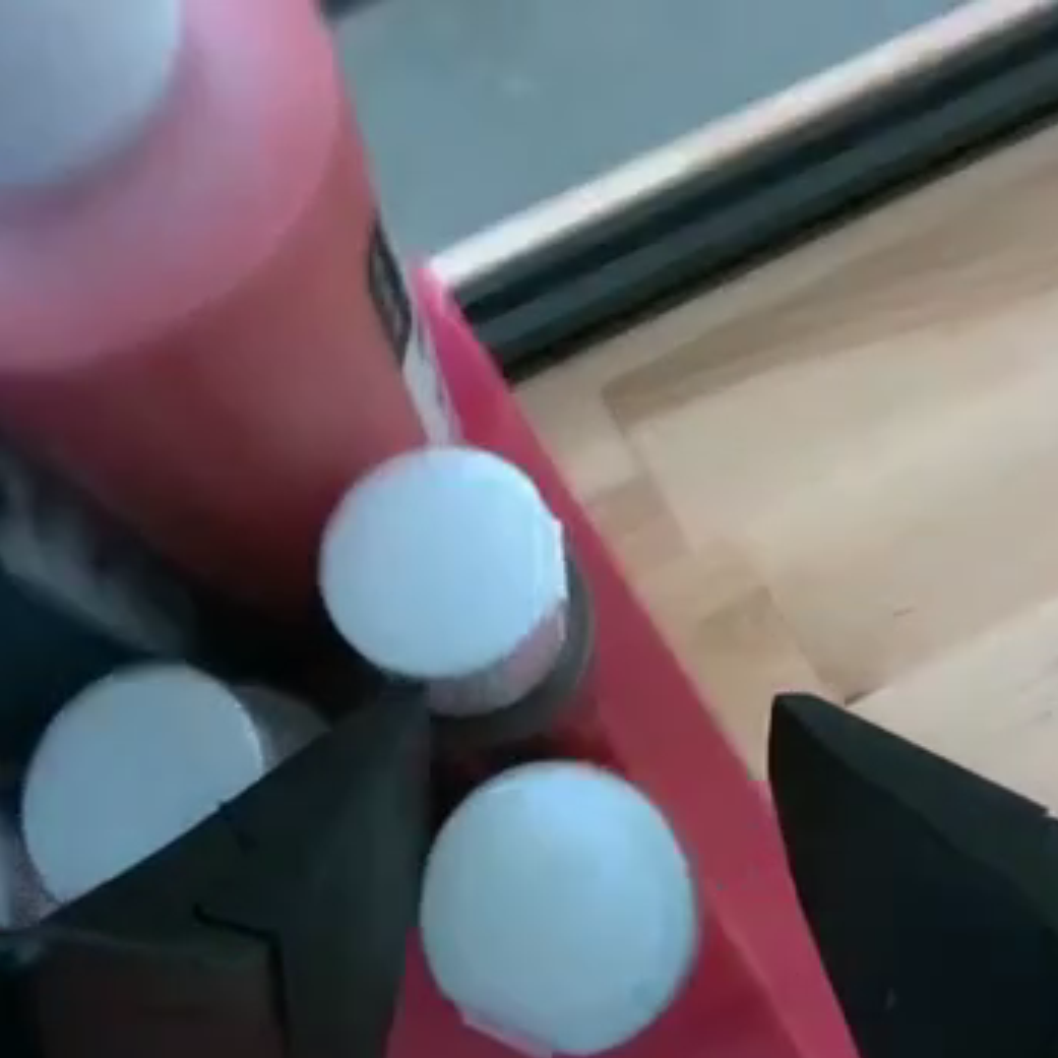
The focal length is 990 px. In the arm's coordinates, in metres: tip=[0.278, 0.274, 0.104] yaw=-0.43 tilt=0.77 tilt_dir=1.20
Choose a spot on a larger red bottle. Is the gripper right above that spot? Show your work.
Larger red bottle: at (184, 291)
Where the gripper would land: (600, 791)
Offset right in the picture ≈ -0.034 m
Offset up in the picture ≈ 0.025 m
Picture right, in the arm's axes = (cos(yaw), sin(yaw)) = (cos(-0.43), sin(-0.43)) = (0.909, -0.417)
Picture up, in the arm's axes = (-sin(yaw), cos(yaw)) = (0.417, 0.909)
Move = offset right × picture right + offset up × picture up = -0.034 × (0.909, -0.417) + 0.025 × (0.417, 0.909) = (-0.020, 0.037) m
Target = tip + move = (0.278, 0.274) + (-0.020, 0.037) = (0.258, 0.311) m
Length of the move = √((-0.020)² + 0.037²) = 0.042 m
Lined up (within 0.02 m)? 0.042 ≥ 0.02, so no
